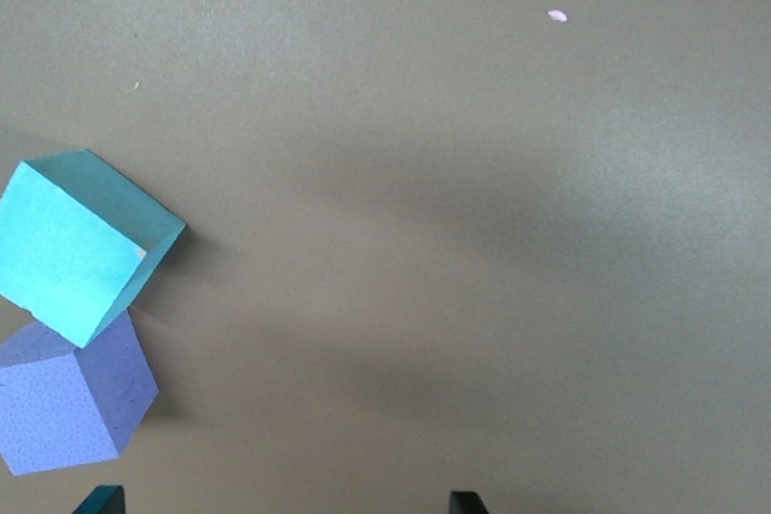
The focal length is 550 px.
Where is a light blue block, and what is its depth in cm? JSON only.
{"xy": [73, 240], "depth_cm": 23.2}
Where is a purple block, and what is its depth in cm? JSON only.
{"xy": [60, 405], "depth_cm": 26.0}
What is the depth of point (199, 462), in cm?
34.2
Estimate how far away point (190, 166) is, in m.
0.276
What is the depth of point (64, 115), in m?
0.269
